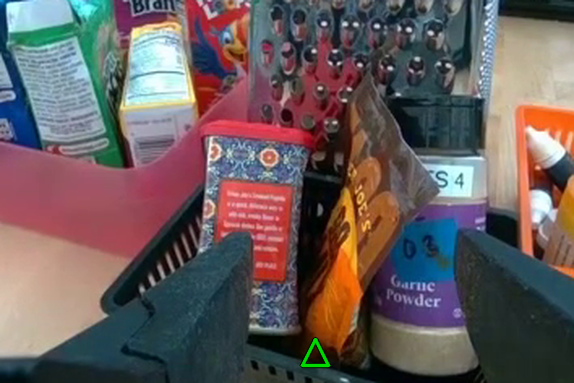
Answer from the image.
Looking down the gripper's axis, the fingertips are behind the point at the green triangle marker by 65 millimetres.
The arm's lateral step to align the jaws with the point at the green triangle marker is 6 millimetres left.
